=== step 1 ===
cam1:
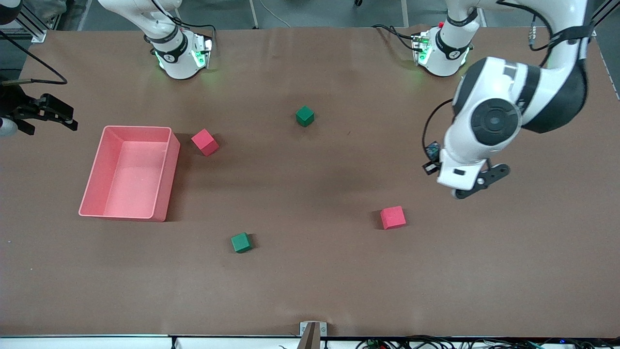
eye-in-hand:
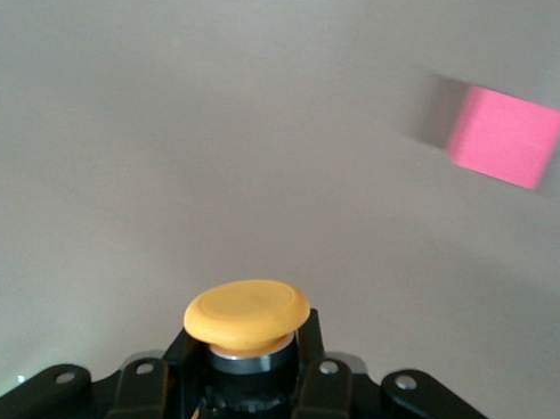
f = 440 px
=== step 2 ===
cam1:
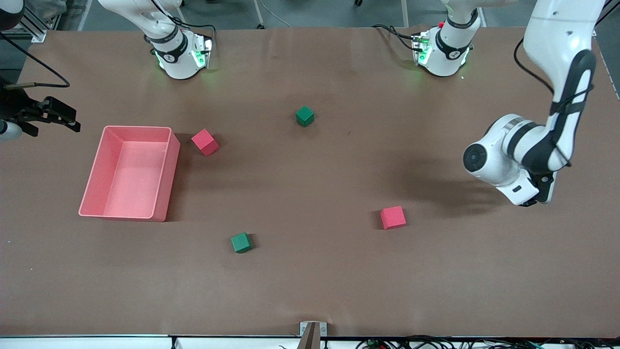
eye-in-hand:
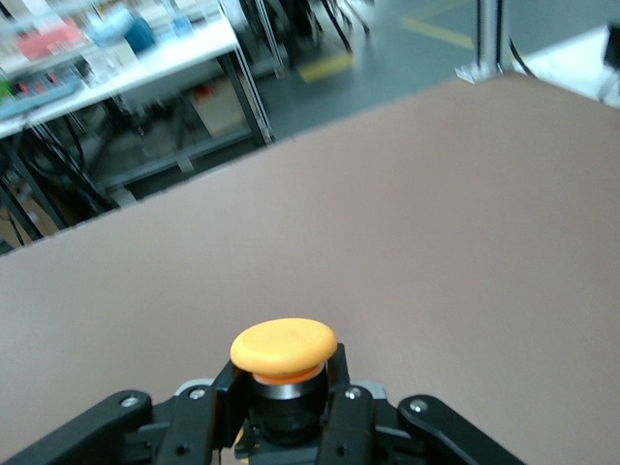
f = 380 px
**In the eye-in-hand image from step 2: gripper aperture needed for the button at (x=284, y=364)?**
0.04 m

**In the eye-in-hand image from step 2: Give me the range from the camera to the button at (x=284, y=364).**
0.12 m

